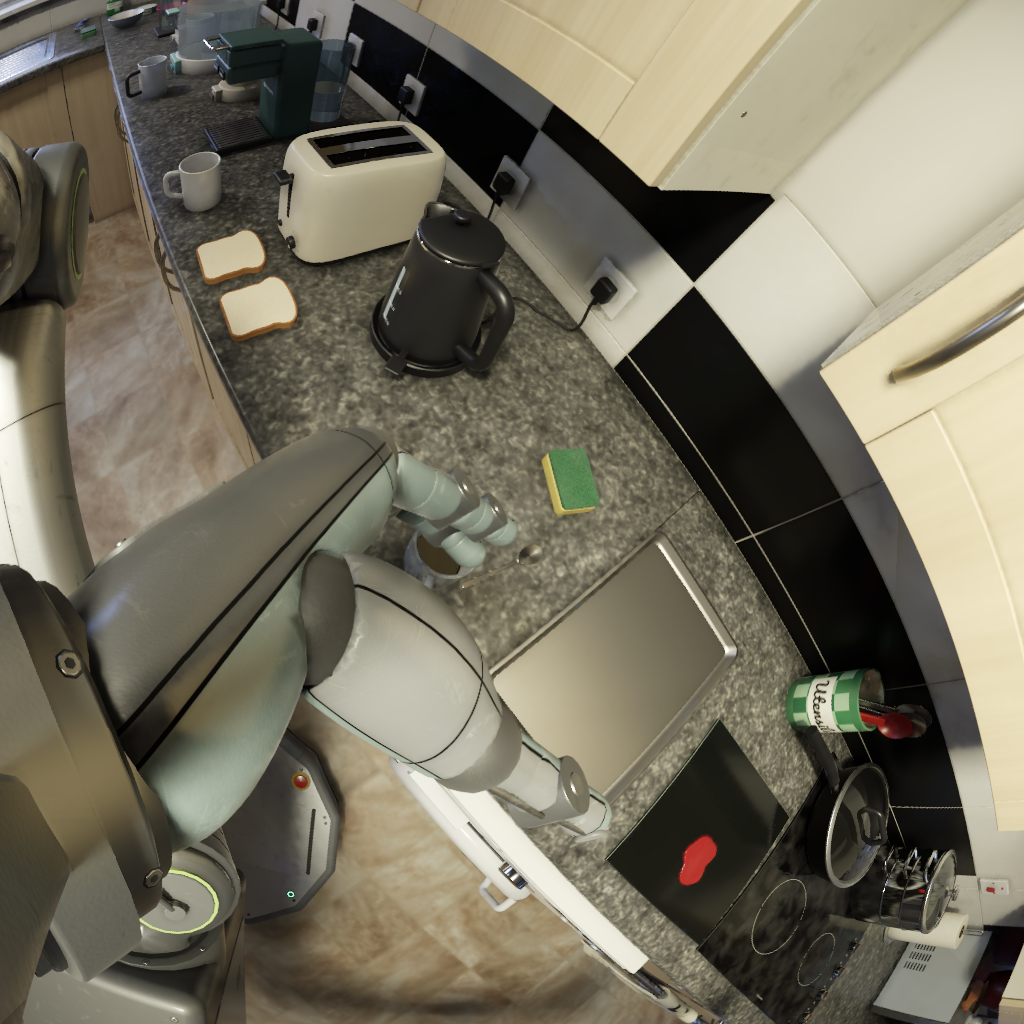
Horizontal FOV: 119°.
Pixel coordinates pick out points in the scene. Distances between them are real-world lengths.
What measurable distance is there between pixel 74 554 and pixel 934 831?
1.508m

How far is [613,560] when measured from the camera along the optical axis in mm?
742

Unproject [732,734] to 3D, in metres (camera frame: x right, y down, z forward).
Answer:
(0.377, 0.381, 0.723)

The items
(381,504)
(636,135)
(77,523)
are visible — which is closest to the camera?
(381,504)

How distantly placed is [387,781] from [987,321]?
1580mm

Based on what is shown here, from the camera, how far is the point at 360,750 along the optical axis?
4.233 feet

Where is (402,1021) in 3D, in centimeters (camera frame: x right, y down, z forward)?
(-36.4, 169.2, 96.8)

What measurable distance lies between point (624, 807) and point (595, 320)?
81.7 centimetres

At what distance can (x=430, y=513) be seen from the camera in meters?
0.178

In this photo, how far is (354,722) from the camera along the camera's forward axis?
87 mm

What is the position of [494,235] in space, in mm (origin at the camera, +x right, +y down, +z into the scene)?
(-23, -362, 574)

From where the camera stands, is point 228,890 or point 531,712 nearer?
point 228,890

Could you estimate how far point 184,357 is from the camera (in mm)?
1444

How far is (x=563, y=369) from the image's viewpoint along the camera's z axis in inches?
32.78

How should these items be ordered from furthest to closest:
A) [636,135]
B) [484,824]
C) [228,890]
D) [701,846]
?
[701,846], [484,824], [636,135], [228,890]

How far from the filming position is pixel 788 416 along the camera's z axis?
0.651 meters

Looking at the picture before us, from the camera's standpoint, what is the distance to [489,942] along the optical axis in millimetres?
1185

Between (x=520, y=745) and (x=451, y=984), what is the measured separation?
1.802 m

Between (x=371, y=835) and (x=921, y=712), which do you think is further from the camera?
(x=371, y=835)

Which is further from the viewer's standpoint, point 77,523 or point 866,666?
point 866,666

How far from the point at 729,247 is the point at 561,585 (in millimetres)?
550

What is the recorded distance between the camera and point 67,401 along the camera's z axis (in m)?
1.216

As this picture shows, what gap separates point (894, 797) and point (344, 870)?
4.892ft
